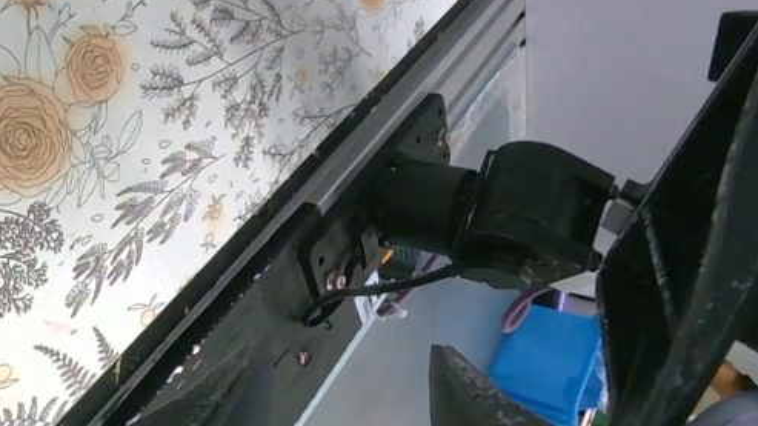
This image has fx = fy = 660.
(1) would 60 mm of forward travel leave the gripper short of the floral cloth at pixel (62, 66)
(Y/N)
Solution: Y
